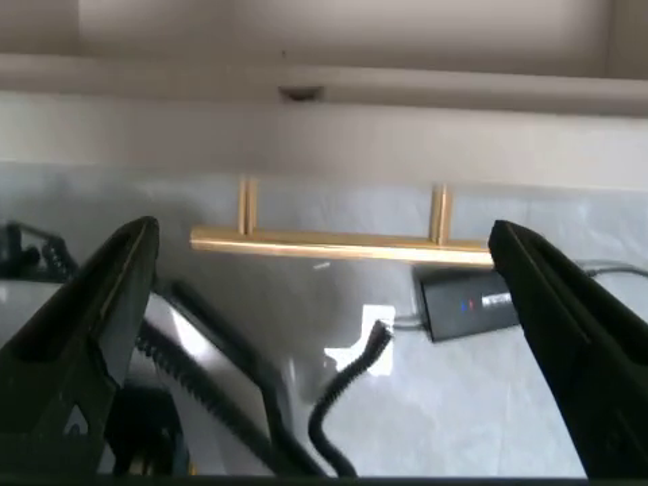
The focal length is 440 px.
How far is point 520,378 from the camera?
0.754 m

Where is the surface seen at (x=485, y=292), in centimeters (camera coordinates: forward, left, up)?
(70.2, -24.9, -7.8)

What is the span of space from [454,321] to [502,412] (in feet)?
0.650

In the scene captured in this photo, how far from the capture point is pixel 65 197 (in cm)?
65.5

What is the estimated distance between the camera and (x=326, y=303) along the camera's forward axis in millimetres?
715

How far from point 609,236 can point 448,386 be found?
34.5 cm

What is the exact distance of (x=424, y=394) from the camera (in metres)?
0.757

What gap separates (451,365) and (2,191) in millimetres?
774

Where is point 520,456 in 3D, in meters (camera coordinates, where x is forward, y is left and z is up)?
(0.790, -0.342, -0.376)

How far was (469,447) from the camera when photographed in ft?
2.570

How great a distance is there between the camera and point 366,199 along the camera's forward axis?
0.676m

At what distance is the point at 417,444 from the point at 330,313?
0.950ft

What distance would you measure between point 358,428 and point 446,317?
0.251 m

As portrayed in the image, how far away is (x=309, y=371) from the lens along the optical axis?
74.7 centimetres

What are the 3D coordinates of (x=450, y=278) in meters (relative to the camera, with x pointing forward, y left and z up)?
(0.702, -0.195, -0.057)

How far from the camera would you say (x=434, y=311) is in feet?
2.319

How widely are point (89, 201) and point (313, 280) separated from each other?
0.370 meters

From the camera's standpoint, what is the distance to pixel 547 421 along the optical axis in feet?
2.541
